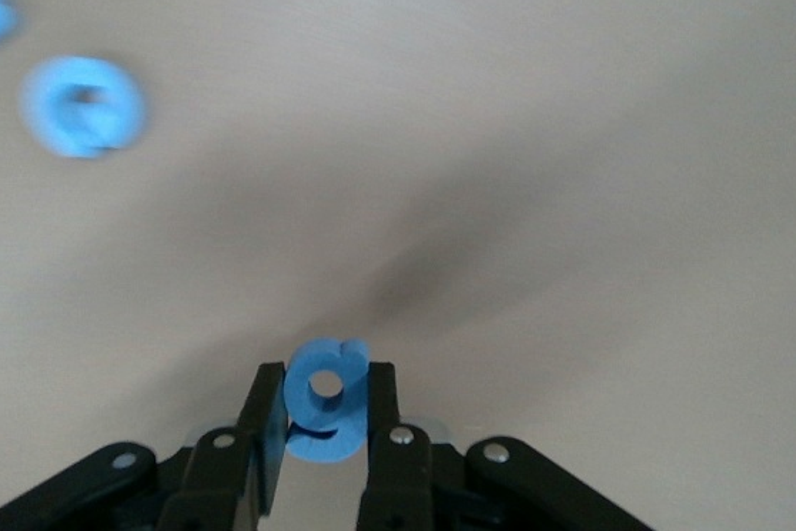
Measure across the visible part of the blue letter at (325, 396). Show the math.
Physical size: about 3.4 cm
Endpoints: (324, 463), (326, 339)
Size in the image = sqrt((326 - 324)^2 + (463 - 339)^2) = 124 px
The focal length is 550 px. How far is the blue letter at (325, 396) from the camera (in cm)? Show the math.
Depth = focal length * physical size / size in the image = 550 * 3.4 / 124 = 15.1 cm
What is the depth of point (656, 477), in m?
0.21
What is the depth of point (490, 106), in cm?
18.3
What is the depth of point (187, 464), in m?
0.12
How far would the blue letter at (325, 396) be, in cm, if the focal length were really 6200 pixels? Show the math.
Depth = focal length * physical size / size in the image = 6200 * 3.4 / 124 = 170.0 cm
